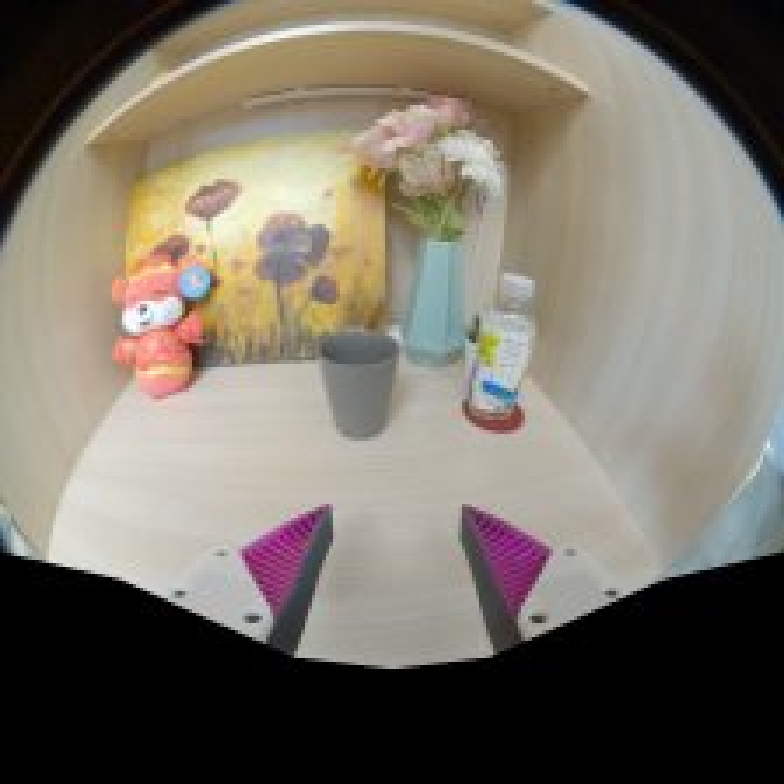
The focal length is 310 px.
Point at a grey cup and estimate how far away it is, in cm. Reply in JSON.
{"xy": [372, 376], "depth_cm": 28.9}
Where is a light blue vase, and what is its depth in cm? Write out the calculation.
Pixel: (435, 327)
Edge pixels: (407, 302), (463, 302)
Apparent size = 463 - 407 = 56 px
Actual size ≈ 8.3 cm
Distance from the camera = focal length × actual size / apparent size = 310 × 8.3 / 56 = 45.9 cm
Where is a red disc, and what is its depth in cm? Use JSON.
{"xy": [495, 425], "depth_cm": 37.5}
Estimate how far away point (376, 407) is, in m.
0.322
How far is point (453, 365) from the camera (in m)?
0.509
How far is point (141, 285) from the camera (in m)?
0.311
